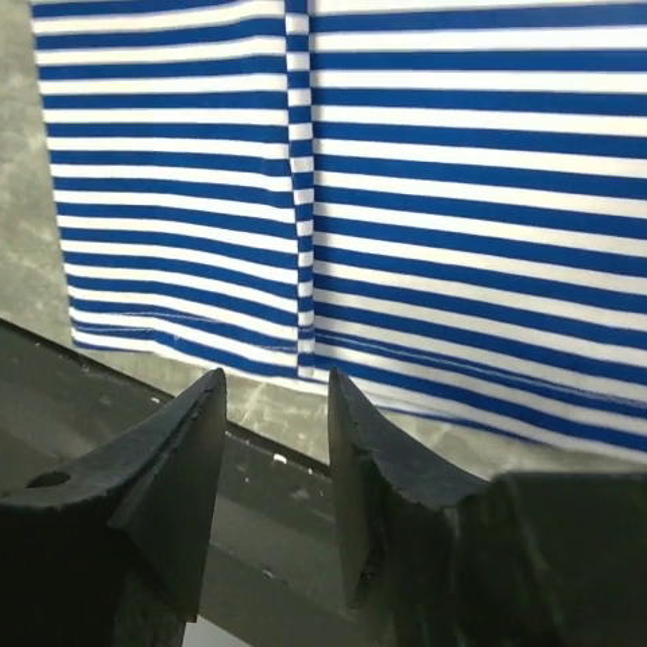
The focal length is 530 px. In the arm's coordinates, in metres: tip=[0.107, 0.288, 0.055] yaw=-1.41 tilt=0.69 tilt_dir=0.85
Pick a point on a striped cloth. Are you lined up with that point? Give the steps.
Striped cloth: pixel (446, 201)
Going straight down, the gripper lands at: (337, 334)
Gap right in the image ~ 0.032 m
Gap up in the image ~ 0.047 m
Image right, in the arm's axes = (cos(yaw), sin(yaw)) = (cos(-1.41), sin(-1.41)) = (0.160, -0.987)
Image up, in the arm's axes = (-sin(yaw), cos(yaw)) = (0.987, 0.160)
Move = gap right * image right + gap up * image up = 0.032 * (0.160, -0.987) + 0.047 * (0.987, 0.160) = (0.052, -0.024) m
New position = tip + move = (0.107, 0.288) + (0.052, -0.024) = (0.159, 0.264) m
Distance to move = sqrt(0.052**2 + (-0.024)**2) = 0.057 m
Lined up (within 0.02 m)? 0.057 >= 0.02, so no
